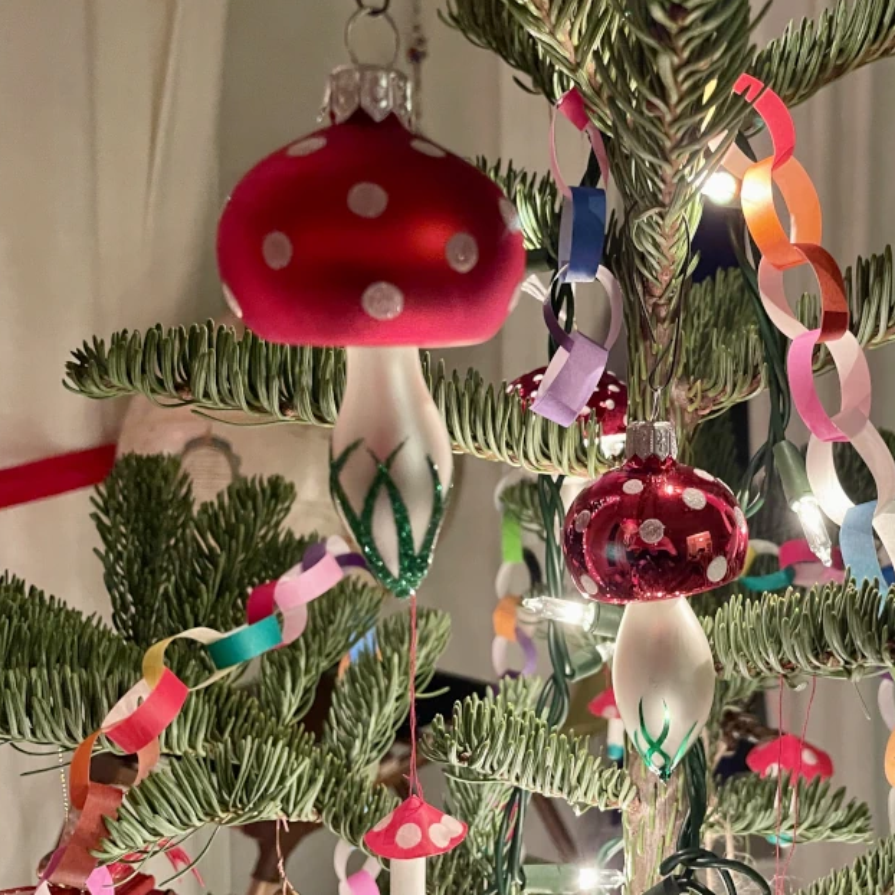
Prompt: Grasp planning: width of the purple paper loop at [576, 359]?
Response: Roughly 0.6 inches

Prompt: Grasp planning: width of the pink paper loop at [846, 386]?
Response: Roughly 0.7 inches

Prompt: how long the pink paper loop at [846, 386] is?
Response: Roughly 1.0 inches

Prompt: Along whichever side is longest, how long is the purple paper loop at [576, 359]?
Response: Roughly 1.3 inches

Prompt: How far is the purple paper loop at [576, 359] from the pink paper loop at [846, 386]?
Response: Roughly 2.2 inches

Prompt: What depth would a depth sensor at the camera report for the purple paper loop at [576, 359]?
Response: Roughly 13.0 inches

